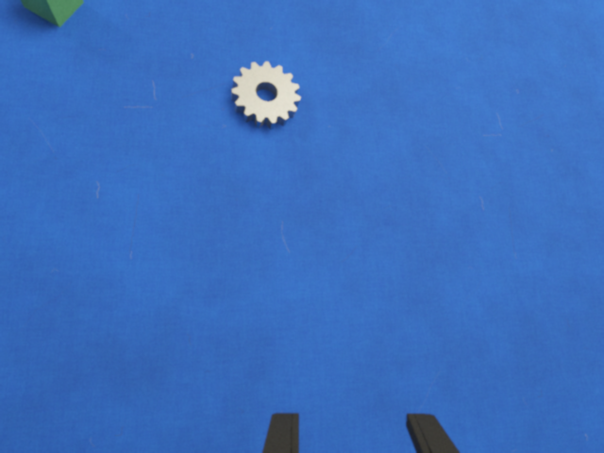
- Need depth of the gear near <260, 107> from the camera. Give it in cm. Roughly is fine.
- Approximately 27 centimeters.
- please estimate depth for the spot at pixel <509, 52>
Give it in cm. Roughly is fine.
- Approximately 35 centimeters.
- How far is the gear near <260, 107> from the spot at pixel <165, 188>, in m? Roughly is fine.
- Approximately 0.08 meters.
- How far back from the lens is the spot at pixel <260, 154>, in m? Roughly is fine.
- Approximately 0.27 meters.
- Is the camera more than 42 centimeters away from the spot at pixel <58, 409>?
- No.
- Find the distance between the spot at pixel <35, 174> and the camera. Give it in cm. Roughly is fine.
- Approximately 24 centimeters.
